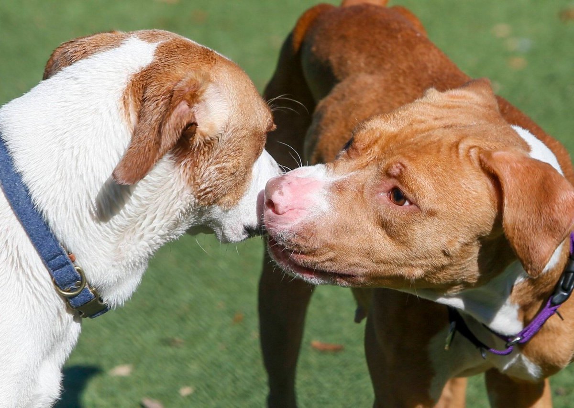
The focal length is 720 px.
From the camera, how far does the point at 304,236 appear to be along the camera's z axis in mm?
3074

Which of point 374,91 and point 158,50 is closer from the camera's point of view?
point 158,50

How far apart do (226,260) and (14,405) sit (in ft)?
12.2

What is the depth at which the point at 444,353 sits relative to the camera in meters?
3.52

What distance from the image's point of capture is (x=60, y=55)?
3.36m

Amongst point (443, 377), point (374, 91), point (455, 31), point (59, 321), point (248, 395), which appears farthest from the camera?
point (455, 31)

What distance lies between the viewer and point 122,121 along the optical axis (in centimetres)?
291

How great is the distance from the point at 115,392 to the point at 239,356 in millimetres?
951

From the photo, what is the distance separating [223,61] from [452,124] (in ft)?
3.54

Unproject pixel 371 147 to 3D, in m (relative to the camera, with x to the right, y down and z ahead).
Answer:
(0.38, -0.26, 3.26)

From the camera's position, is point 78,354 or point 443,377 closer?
point 443,377

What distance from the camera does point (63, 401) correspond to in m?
5.06

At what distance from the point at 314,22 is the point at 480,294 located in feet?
8.44

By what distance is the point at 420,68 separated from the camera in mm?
4336

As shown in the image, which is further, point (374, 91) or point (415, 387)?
point (374, 91)

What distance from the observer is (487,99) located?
368 centimetres

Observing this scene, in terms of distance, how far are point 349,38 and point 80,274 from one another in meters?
2.57

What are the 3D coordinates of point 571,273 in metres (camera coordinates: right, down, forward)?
(1.30, 0.32, 3.29)

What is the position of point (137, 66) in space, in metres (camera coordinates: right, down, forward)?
(-0.63, -0.58, 3.05)

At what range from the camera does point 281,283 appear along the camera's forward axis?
4.68 m

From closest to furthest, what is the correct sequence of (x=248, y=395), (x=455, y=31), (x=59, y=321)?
(x=59, y=321), (x=248, y=395), (x=455, y=31)

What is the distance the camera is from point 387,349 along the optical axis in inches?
139

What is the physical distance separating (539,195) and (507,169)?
166mm
